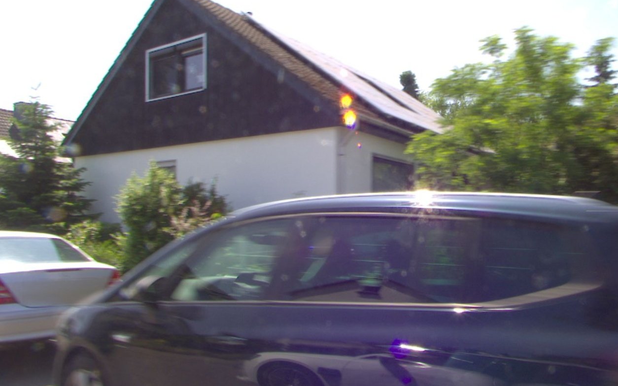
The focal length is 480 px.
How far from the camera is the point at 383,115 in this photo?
1181cm

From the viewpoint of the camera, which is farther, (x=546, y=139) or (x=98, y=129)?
(x=98, y=129)

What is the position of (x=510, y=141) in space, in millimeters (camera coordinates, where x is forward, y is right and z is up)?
(9264, 4017, 991)

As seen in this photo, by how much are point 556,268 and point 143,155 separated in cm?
1332

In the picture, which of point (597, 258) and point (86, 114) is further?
point (86, 114)

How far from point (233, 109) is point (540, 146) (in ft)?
22.8

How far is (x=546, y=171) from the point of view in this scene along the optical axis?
902 centimetres

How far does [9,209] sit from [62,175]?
181 centimetres

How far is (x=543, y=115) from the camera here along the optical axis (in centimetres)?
915

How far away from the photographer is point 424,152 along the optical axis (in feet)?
34.6

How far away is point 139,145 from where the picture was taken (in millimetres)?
13881

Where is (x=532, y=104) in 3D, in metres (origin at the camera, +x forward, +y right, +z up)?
(7.98, 3.85, 1.47)

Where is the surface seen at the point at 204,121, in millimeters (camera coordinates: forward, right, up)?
(12240, -2462, 1652)

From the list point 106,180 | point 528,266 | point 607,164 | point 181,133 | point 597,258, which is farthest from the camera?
point 106,180

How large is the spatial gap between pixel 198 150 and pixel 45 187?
15.6ft

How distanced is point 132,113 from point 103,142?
1.66 m

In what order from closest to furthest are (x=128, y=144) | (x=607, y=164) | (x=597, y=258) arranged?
(x=597, y=258), (x=607, y=164), (x=128, y=144)

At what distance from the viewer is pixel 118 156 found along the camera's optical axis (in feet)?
48.3

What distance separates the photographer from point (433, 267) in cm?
206

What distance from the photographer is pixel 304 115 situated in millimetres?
10312

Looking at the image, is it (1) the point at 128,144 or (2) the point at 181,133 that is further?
(1) the point at 128,144

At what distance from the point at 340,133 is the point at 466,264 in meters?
8.25

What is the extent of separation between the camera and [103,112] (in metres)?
15.0
